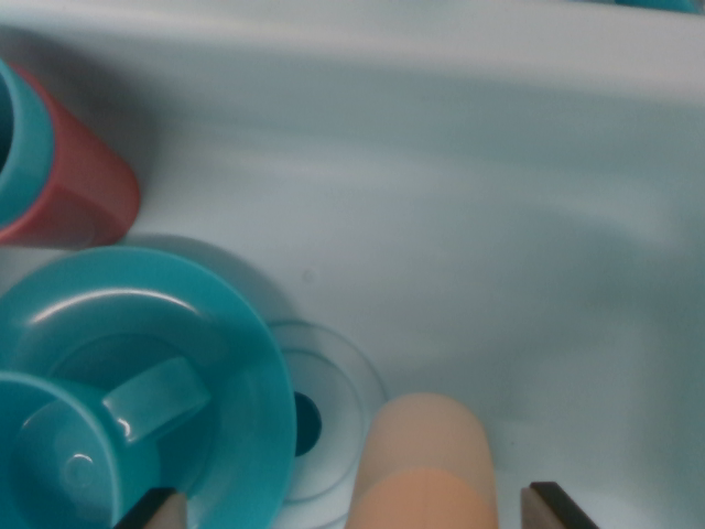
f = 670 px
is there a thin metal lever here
No.
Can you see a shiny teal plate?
Yes.
